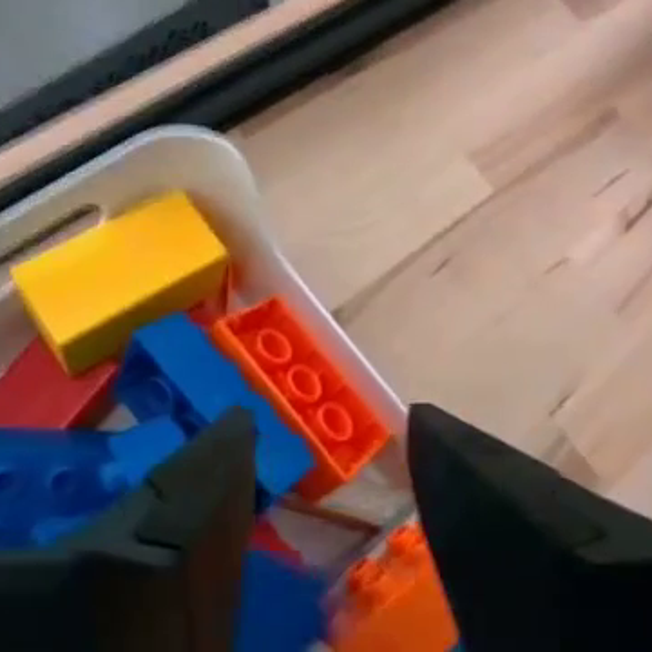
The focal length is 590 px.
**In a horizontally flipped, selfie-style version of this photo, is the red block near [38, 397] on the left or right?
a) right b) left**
a

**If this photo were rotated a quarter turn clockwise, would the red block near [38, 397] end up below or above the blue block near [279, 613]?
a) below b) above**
b

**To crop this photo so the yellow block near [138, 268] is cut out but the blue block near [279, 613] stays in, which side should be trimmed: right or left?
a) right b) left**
b

